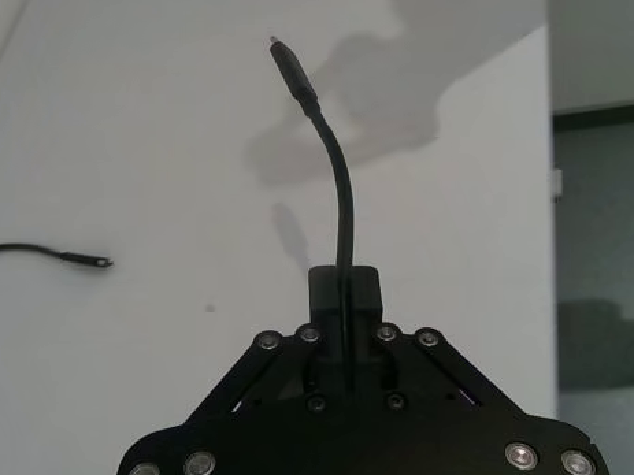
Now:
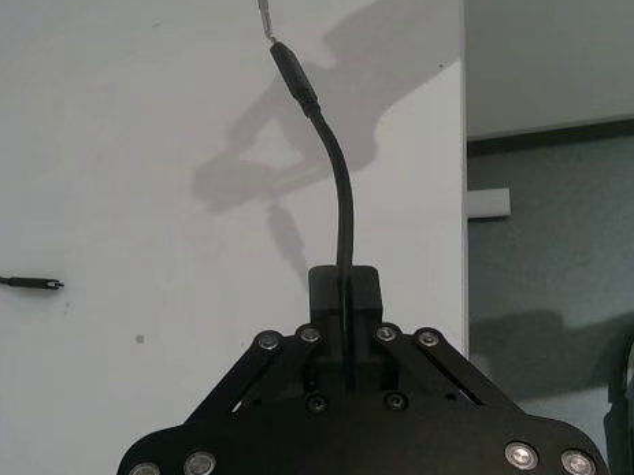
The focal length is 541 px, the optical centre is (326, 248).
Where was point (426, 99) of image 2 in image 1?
[499, 67]
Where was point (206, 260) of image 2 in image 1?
[262, 237]
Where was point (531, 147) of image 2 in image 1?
[588, 122]
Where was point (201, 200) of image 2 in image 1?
[257, 174]
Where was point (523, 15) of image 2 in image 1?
out of view
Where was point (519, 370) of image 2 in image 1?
[568, 354]
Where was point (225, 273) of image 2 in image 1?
[282, 251]
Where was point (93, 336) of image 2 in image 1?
[147, 312]
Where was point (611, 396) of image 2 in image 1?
out of view
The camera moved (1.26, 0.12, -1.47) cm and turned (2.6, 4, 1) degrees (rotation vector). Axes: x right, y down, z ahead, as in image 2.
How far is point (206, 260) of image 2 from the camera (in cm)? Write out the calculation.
Same point in image 1: (262, 237)
Lens distortion: small
Corrected for the turn = (262, 237) rotated by (-2.6, -4, -1) degrees = (223, 263)
Disparity in x = 223 - 206 = 17 px
Pixels from centre = 223 - 326 = -103 px
Depth = (focal length * move right - pixels from centre * move ahead) / disparity = (541 * 1.26 - (-103) * (-1.47)) / 17 = (681.66 - 151.41) / 17 = 530.25 / 17 = 31.2 cm
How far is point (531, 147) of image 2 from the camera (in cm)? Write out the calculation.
Same point in image 1: (588, 122)
Lens distortion: small
Corrected for the turn = (588, 122) rotated by (-2.6, -4, -1) degrees = (539, 147)
Disparity in x = 539 - 531 = 8 px, too small to triangulate
Depth by eye: about 128.1 cm
